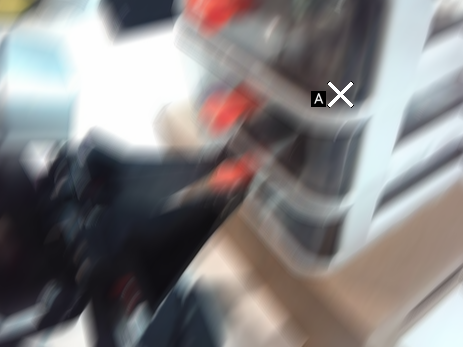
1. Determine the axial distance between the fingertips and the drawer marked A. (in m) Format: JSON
{"result_m": 0.056}
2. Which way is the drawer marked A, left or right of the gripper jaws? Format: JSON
{"result": "right"}
